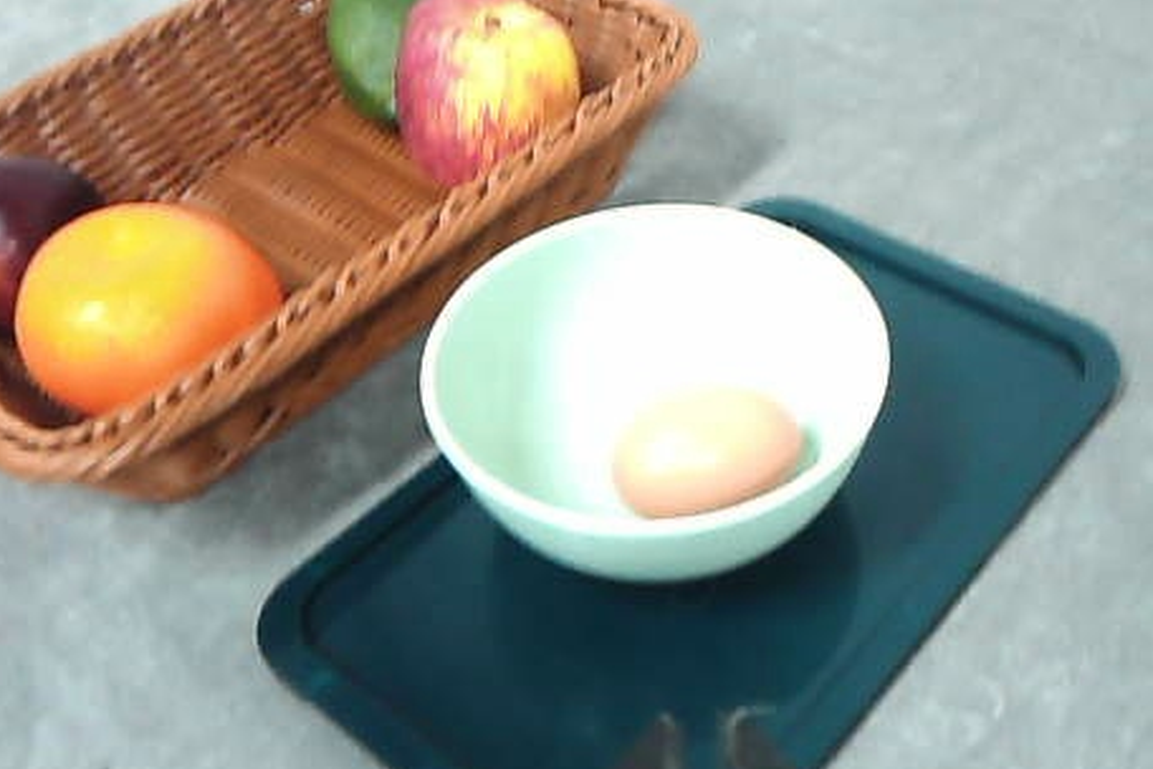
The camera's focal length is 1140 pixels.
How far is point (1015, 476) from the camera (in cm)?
36.5
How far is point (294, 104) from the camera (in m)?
0.498
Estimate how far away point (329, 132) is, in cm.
50.0
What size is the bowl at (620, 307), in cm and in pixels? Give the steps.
Actual span: about 12.8 cm
Edge pixels: (420, 392), (883, 392)
Span in pixels = 883 - 420 = 463 px
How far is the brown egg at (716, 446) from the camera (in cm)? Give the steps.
Actual span: about 5.6 cm
Edge pixels: (614, 467), (800, 430)
Span in pixels = sqrt((800 - 614)^2 + (467 - 430)^2) = 190 px
Depth = focal length * actual span / span in pixels = 1140 * 5.6 / 190 = 33.6 cm
